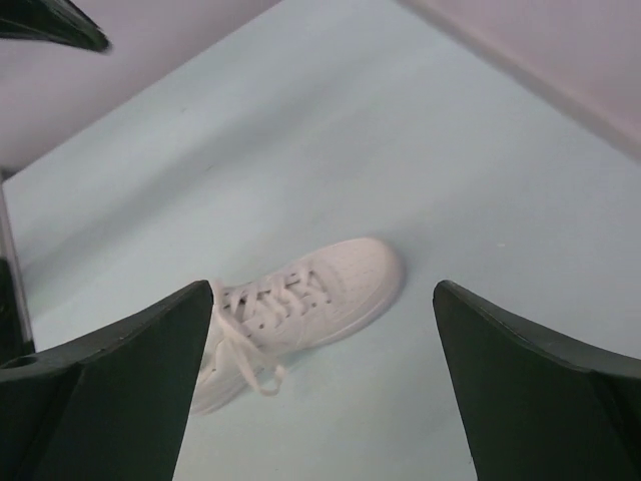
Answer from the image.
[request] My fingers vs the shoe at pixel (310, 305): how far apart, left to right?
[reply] Best guess: 11 mm left.
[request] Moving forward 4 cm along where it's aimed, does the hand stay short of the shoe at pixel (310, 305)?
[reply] Yes.
